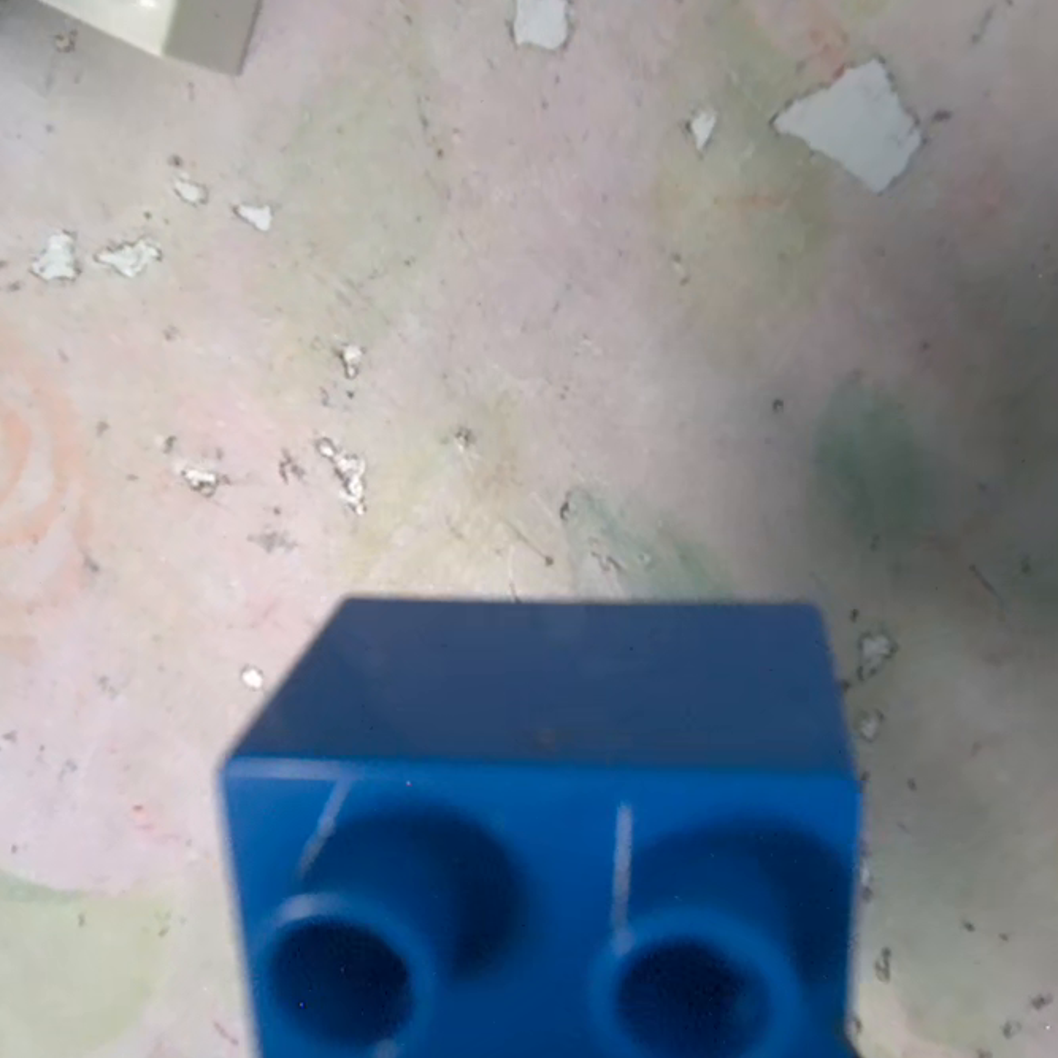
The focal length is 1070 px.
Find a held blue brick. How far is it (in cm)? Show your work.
Pixel: (543, 943)
Edges: (246, 978), (849, 987)
Apparent size = √((849 − 246)² + (987 − 978)²) = 603 px
Physical size ≈ 3.2 cm
Distance from the camera = focal length × physical size ÷ apparent size = 1070 × 3.2 ÷ 603 = 5.7 cm
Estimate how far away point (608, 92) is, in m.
0.138
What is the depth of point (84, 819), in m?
0.169
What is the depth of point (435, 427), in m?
0.149
